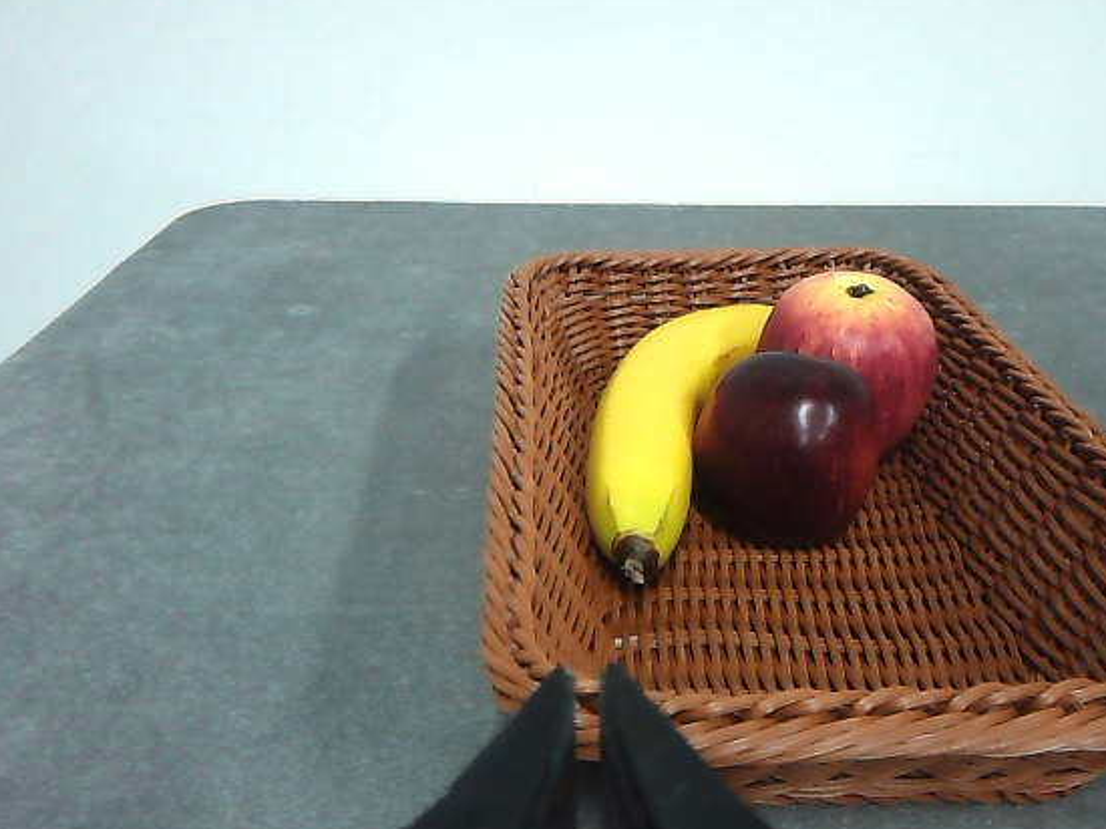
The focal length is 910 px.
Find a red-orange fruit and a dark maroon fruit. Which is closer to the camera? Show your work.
Red-orange fruit: at (857, 339), depth ≈ 33.5 cm
Dark maroon fruit: at (785, 445), depth ≈ 30.1 cm
Compare the depths: 30.1 < 33.5
Answer: dark maroon fruit
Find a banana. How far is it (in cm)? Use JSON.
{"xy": [656, 435], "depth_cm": 31.9}
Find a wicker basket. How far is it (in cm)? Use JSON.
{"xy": [817, 725], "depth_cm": 19.5}
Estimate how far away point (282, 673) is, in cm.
28.5
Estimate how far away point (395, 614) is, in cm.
30.8
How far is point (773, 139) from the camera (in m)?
0.70
